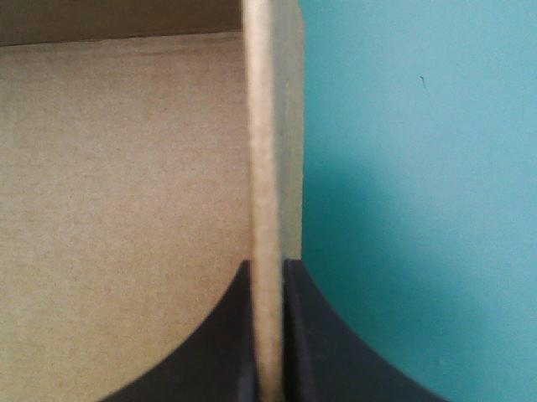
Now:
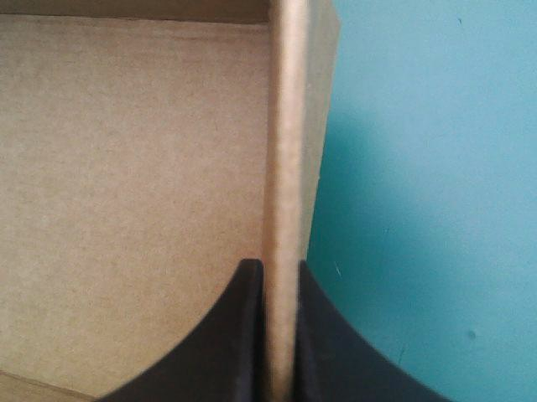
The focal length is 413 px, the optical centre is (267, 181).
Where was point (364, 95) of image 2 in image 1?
[340, 142]
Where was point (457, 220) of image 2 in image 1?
[423, 254]
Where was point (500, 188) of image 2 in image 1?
[460, 225]
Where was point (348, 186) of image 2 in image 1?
[326, 222]
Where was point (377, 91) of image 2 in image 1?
[351, 139]
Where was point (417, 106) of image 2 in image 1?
[386, 152]
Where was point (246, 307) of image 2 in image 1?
on the gripper
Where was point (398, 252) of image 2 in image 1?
[370, 283]
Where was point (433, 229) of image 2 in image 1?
[401, 262]
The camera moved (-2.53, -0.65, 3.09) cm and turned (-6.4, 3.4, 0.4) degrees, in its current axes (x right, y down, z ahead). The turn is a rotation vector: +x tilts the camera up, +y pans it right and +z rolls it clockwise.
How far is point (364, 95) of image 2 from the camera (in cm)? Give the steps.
Same point in image 1: (340, 142)
Lens distortion: small
Corrected for the turn = (340, 142) rotated by (6.4, -3.4, -0.4) degrees = (316, 95)
Shift in x = 316 - 364 = -48 px
Pixels from centre = 316 - 267 = 49 px
Depth = (focal length × move right - pixels from centre × move ahead) / shift = (413 × (-2.53) - 49 × 3.09) / (-48) = (-1044.89 - 151.41) / (-48) = -1196.3 / (-48) = 24.9 cm
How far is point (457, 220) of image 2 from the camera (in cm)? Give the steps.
Same point in image 1: (423, 254)
Lens distortion: small
Corrected for the turn = (423, 254) rotated by (6.4, -3.4, -0.4) degrees = (394, 205)
Shift in x = 394 - 457 = -63 px
Pixels from centre = 394 - 267 = 127 px
Depth = (focal length × move right - pixels from centre × move ahead) / shift = (413 × (-2.53) - 127 × 3.09) / (-63) = (-1044.89 - 392.43) / (-63) = -1437.32 / (-63) = 22.8 cm
